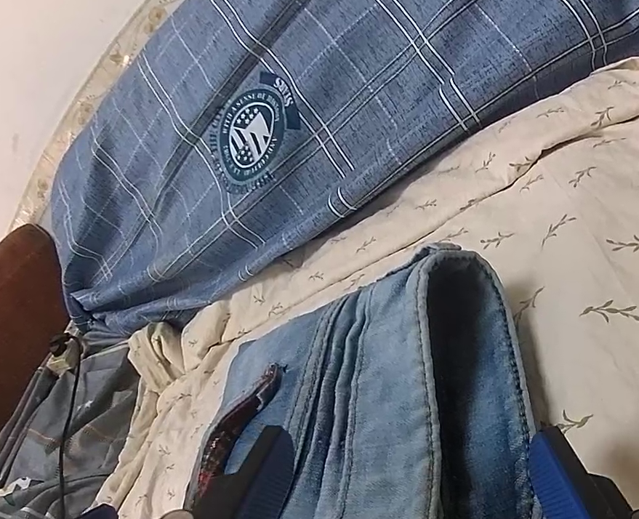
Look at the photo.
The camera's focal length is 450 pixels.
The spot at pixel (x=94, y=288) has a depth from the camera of 73.9 centimeters.
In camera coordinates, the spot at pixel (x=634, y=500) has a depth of 10.7 centimeters.
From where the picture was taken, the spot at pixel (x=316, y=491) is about 17.1 centimeters away.
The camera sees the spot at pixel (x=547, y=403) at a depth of 16.0 centimeters.
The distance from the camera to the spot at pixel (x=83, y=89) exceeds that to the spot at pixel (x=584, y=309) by 75.3 centimeters.
